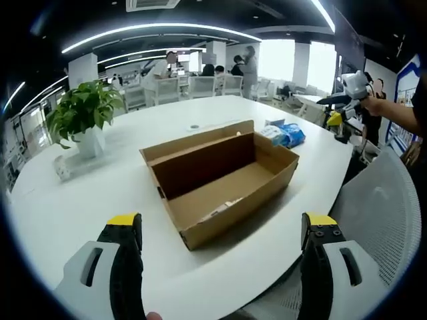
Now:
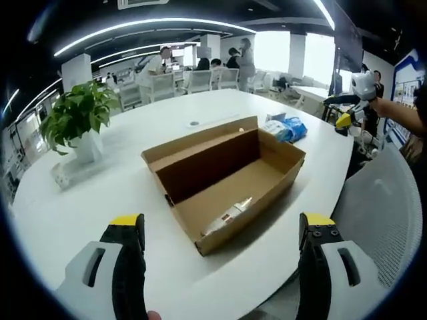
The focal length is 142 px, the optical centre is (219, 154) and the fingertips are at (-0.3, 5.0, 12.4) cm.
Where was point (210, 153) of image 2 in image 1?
[205, 153]
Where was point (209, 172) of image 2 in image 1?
[203, 171]
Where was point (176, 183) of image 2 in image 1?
[171, 180]
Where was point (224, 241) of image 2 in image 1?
[212, 237]
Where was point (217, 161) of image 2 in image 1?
[212, 161]
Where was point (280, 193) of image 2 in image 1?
[274, 194]
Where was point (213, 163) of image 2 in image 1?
[208, 162]
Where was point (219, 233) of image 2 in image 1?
[205, 227]
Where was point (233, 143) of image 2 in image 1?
[228, 145]
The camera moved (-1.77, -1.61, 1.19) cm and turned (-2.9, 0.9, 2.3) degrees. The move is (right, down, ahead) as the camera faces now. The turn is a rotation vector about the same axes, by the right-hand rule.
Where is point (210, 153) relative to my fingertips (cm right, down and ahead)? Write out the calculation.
Same point in image 1: (205, 153)
Lens distortion: small
Corrected for the turn = (205, 153) rotated by (2.9, -0.9, -2.3) degrees = (203, 146)
Parallax in x = 203 − 210 = -7 px, too small to triangulate
Estimated depth ≈ 30.7 cm
Right of the camera = (x − centre x) × depth ÷ focal length = (210 − 219) × 30.7 ÷ 142 = -1.9 cm
Down from the camera = (y − centre y) × depth ÷ focal length = (153 − 154) × 30.7 ÷ 142 = -0.2 cm
From the fingertips = (right, down, depth) − fingertips = (-1.9, -0.2, 30.7) − (-0.3, 5.0, 12.4) = (-1.6, -5.2, 18.3) cm
Between the fingers? no
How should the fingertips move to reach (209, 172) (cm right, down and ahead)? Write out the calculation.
Same point in image 1: (203, 171)
Lens distortion: small
Corrected for the turn = (203, 171) rotated by (2.9, -0.9, -2.3) degrees = (201, 164)
Parallax in x = 201 − 209 = -8 px, too small to triangulate
Estimated depth ≈ 32.6 cm
Right of the camera ≈ -2.4 cm
Down from the camera ≈ 4.0 cm
From the fingertips = (right, down, depth) − fingertips = (-2.4, 4.0, 32.6) − (-0.3, 5.0, 12.4) = (-2.1, -1.0, 20.2) cm
Between the fingers? no
